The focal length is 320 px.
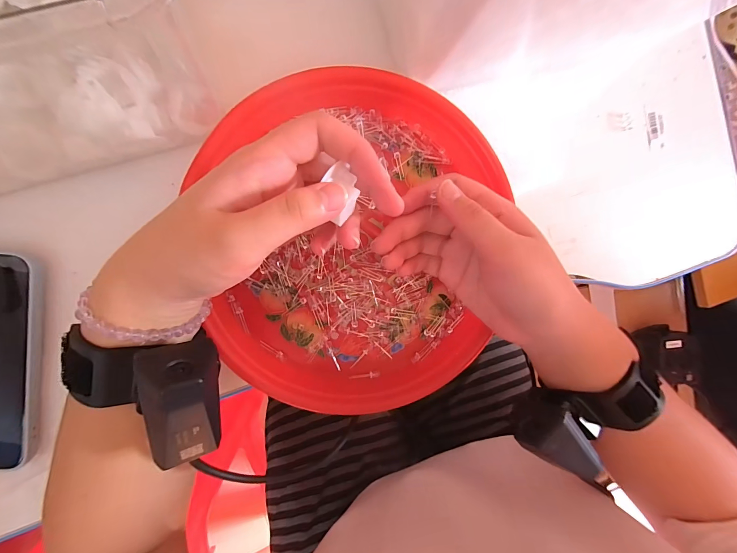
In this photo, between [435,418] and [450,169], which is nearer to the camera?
[450,169]

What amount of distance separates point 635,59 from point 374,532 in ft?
1.518

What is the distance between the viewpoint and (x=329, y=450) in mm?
332

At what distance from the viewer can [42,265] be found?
21.5 cm

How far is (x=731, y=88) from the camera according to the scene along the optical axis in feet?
1.160

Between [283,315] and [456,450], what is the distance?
0.751 ft

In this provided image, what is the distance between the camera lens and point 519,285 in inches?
6.86

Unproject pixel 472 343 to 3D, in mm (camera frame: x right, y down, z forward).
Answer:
(83, 53, 250)

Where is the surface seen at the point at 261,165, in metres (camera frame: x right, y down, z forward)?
(-0.047, -0.049, 0.140)

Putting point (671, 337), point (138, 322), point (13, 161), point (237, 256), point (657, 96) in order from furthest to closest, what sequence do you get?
point (671, 337) → point (657, 96) → point (13, 161) → point (138, 322) → point (237, 256)

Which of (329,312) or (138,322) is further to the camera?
(329,312)

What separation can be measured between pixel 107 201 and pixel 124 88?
0.079 m

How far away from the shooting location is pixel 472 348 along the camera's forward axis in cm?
24.8

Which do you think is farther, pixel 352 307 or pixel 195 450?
pixel 352 307

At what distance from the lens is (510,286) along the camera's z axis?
0.583 feet

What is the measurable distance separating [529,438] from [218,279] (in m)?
0.203

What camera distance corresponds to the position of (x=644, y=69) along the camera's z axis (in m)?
0.292

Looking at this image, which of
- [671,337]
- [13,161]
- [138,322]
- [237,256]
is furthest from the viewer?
[671,337]

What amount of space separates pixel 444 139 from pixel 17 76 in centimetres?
28.0

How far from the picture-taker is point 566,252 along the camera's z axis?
0.945 ft

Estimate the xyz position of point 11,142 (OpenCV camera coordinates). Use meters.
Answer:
(-0.223, -0.084, 0.197)

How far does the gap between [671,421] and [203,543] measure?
623mm

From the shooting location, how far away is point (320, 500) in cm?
32.1
